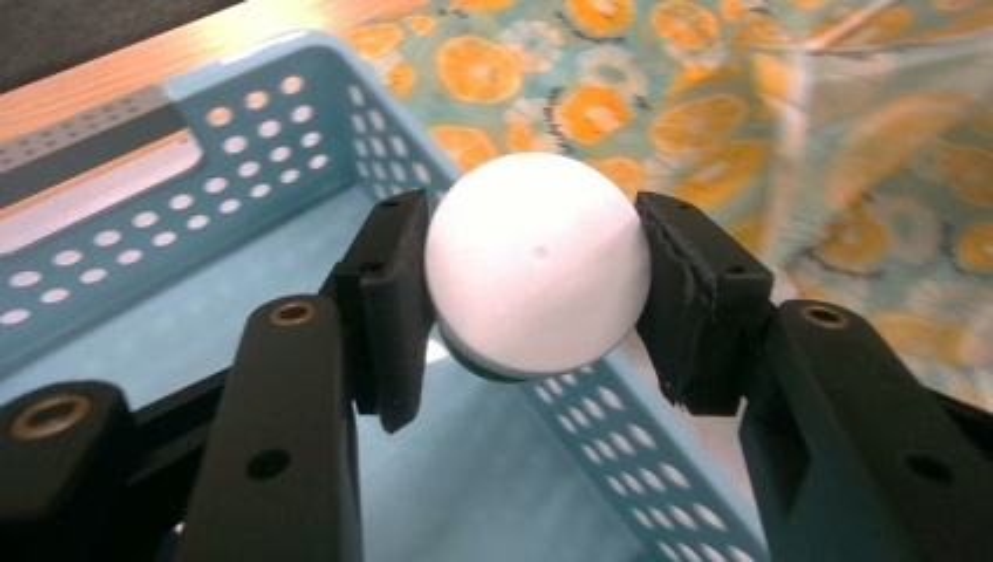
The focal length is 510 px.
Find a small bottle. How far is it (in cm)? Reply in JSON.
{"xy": [537, 279], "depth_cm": 8.2}
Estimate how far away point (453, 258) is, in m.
0.08
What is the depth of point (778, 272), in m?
0.27
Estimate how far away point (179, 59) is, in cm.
31.3
